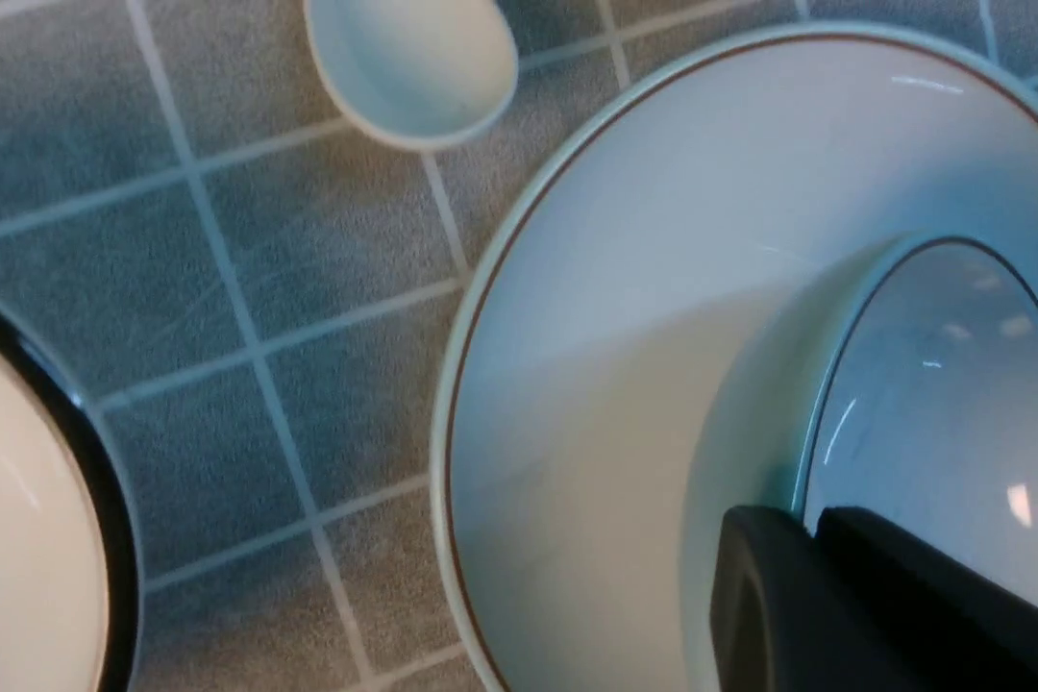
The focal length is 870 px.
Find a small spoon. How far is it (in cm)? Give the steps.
Location: (417, 67)
Edges: (319, 76), (518, 76)
Apparent span = 518 − 319 = 199 px
Physical span ≈ 3.7 cm
Depth = focal length × physical span / apparent span = 870 × 3.7 / 199 = 16.2 cm
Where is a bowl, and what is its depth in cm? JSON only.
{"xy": [946, 404], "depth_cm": 19.7}
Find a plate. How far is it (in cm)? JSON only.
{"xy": [629, 289], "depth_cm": 18.2}
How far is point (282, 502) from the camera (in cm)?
18.3
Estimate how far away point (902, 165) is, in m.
0.191
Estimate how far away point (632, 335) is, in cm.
18.4
